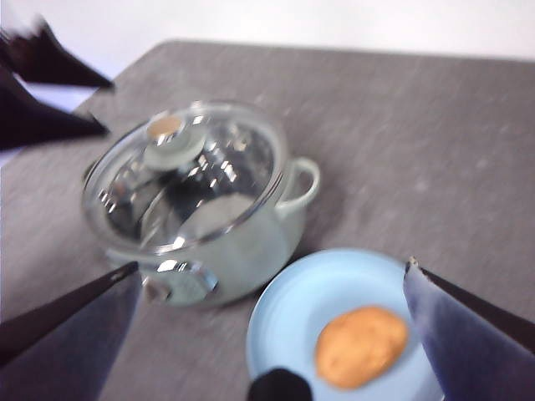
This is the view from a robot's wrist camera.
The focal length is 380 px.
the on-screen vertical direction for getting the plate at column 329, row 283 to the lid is up
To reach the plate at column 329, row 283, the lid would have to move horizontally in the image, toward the right.
